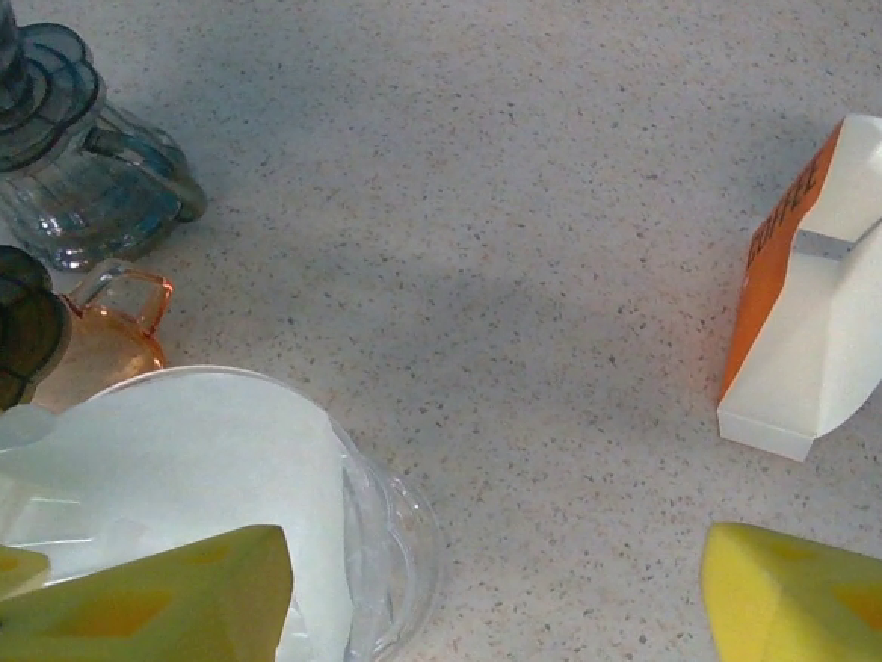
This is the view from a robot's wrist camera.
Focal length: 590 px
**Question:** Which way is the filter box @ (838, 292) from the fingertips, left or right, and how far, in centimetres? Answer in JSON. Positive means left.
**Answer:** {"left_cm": -20.4}

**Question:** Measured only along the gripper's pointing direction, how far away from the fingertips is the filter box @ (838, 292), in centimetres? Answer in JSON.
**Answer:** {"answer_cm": 25.2}

